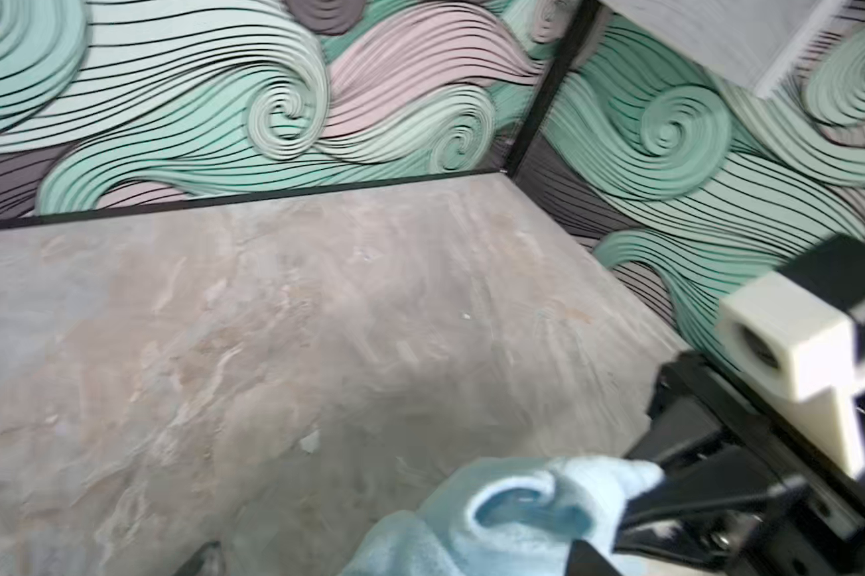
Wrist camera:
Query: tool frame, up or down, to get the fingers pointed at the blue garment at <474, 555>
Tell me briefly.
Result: It's down.
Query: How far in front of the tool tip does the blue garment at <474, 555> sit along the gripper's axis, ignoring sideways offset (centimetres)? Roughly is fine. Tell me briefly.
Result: Approx. 4 cm.
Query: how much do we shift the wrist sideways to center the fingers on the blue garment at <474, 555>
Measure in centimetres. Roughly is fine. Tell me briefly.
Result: About 3 cm right, I think.
